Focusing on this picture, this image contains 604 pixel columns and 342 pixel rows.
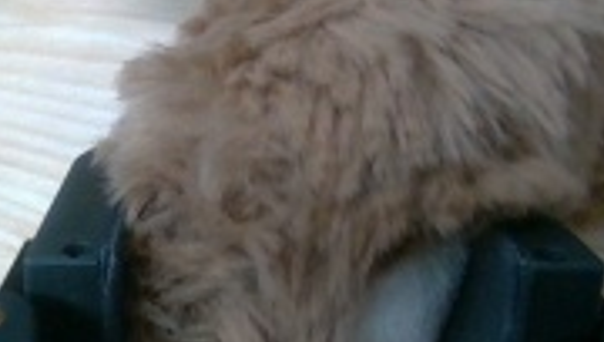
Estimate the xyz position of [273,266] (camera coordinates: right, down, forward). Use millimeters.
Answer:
(-3, 11, 83)

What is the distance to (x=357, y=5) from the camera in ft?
0.303

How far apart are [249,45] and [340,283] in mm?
31

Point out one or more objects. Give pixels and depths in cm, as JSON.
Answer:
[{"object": "shaggy tan limb", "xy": [370, 119], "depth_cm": 8.7}]

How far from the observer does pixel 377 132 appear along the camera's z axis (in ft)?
0.285

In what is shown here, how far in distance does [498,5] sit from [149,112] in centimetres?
4.5

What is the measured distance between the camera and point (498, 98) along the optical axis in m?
0.090

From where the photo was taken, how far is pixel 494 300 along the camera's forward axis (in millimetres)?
84

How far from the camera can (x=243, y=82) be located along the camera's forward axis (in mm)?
90

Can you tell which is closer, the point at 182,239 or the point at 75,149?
the point at 182,239

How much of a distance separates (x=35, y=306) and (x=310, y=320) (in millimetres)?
31

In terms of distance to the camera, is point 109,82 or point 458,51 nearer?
point 458,51

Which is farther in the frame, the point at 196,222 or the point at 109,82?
the point at 109,82

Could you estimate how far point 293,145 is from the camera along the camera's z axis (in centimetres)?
8.6

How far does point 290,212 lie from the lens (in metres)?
0.084

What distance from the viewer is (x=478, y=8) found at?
0.092 m

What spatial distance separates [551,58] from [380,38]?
2.1 centimetres

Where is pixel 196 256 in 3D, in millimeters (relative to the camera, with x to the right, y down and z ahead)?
(-12, 10, 83)
